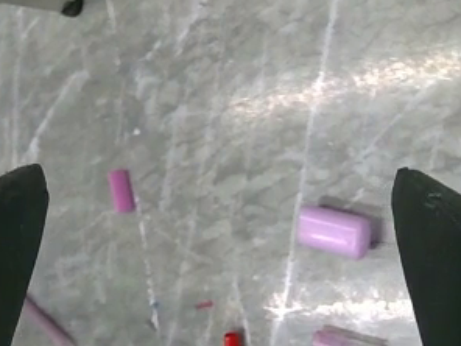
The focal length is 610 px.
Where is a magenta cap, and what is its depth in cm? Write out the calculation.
Location: (341, 233)
Endpoints: (298, 224), (370, 239)
Size in the image = √((370 − 298)² + (239 − 224)²) = 74 px
Physical size ≈ 4.1 cm
Distance from the camera = focal length × physical size / size in the image = 610 × 4.1 / 74 = 33.8 cm
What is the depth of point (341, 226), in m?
0.336
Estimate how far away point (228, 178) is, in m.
0.401
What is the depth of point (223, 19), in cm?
40.1
